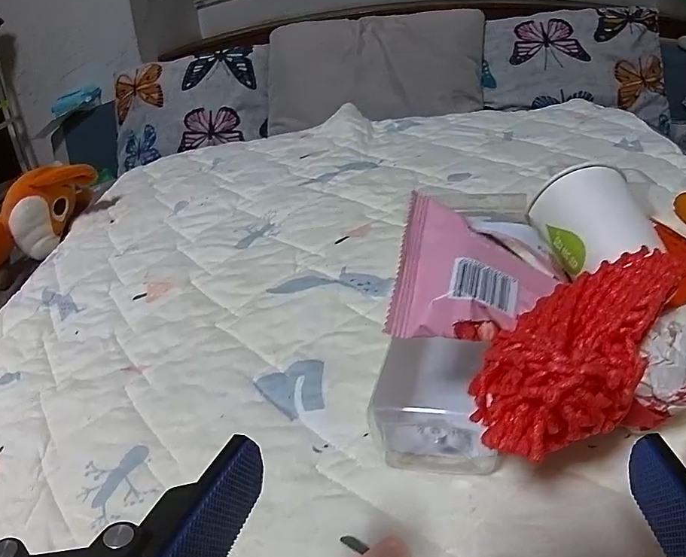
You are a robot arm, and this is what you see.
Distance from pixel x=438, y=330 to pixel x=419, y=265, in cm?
Somewhere around 3.1 cm.
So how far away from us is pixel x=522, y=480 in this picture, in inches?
It's about 7.0 in away.
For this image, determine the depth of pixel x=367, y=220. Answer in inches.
About 15.3 in.
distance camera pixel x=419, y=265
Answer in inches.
It's 8.0 in away.
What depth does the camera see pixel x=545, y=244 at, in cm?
It's about 22.9 cm away.
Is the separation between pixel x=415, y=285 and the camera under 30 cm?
yep
